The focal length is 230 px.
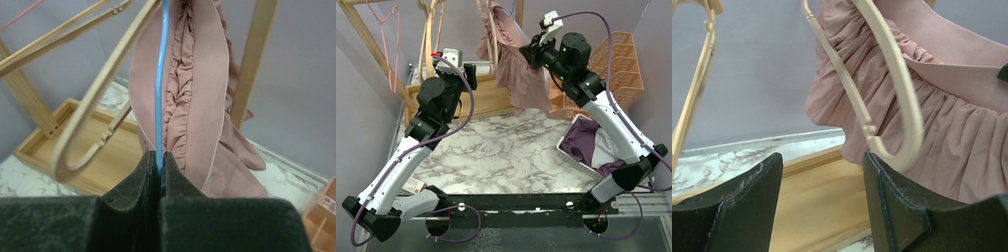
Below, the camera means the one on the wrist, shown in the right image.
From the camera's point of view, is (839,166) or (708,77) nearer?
(708,77)

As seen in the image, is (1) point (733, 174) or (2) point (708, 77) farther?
(1) point (733, 174)

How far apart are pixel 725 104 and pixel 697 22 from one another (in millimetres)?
215

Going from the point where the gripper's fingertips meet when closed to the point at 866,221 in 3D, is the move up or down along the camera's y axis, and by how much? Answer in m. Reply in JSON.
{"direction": "down", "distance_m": 0.187}

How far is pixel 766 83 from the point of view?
1.959 feet

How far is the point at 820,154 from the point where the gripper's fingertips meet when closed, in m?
0.481

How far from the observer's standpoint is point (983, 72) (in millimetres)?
219

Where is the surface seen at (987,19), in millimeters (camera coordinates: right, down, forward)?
(399, -288, 620)

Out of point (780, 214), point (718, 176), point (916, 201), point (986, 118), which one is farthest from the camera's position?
point (718, 176)

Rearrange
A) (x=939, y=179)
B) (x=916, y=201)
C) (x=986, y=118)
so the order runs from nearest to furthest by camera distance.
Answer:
(x=916, y=201) < (x=986, y=118) < (x=939, y=179)

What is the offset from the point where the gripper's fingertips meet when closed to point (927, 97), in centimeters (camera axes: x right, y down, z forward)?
(11.2, -5.4, 11.7)

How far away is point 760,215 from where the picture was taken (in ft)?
0.326

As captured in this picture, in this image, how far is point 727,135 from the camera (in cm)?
68.5

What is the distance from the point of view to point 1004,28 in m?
0.653

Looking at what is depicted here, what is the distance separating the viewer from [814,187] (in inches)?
23.36

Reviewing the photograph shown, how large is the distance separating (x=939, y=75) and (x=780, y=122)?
1.777ft

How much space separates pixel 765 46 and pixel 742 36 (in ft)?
0.167

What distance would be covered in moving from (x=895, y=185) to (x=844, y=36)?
23.5 cm

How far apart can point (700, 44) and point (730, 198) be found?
53.8 centimetres

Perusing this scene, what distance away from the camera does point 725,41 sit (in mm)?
499

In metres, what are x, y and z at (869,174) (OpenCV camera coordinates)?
(0.016, 0.027, 0.127)

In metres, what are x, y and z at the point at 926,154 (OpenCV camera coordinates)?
(0.102, 0.034, 0.268)

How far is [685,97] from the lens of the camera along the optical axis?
0.568m

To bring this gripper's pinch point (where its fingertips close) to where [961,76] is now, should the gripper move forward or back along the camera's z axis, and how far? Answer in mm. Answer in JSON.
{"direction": "forward", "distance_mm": 84}

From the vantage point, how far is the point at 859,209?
1.824 ft

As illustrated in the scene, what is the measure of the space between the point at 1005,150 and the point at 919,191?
0.619 ft

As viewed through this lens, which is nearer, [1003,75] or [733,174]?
[1003,75]
